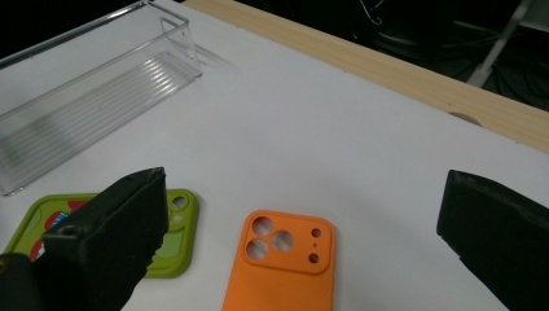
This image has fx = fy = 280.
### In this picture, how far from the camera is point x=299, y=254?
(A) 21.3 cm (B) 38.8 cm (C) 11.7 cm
A

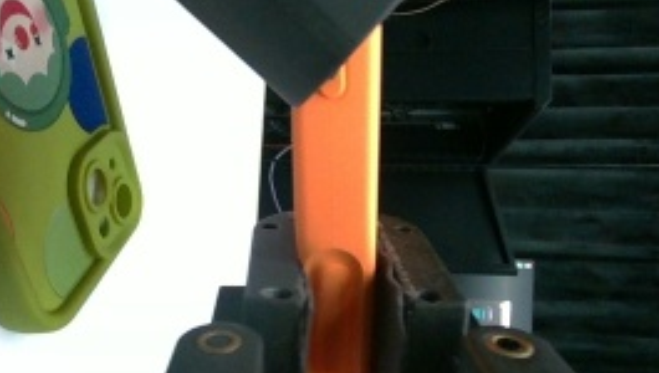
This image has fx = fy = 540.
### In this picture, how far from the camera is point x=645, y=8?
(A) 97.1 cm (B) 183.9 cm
B

